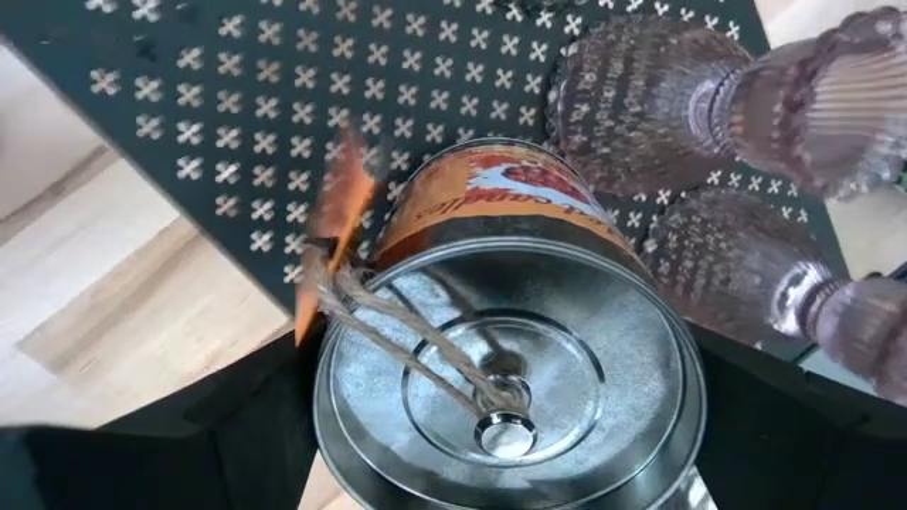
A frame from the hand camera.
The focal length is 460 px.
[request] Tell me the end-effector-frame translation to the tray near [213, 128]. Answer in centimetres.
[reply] Left by 8.9 cm, then up by 4.5 cm, then forward by 5.5 cm.
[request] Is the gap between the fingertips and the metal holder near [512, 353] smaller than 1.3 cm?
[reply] No.
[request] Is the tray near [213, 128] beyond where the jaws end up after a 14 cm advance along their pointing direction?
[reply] No.
